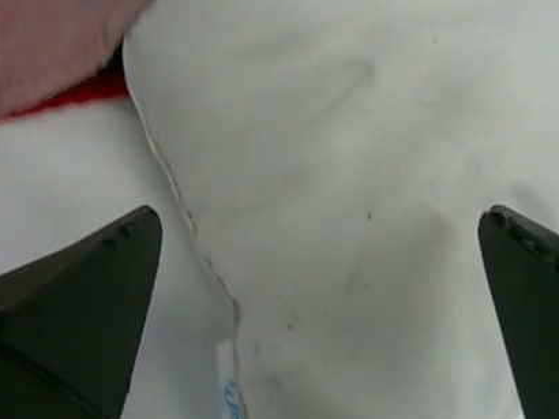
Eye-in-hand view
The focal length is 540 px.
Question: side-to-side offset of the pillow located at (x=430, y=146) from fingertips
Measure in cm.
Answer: Roughly 3.8cm right.

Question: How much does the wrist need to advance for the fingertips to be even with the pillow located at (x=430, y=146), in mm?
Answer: I'd say 39mm.

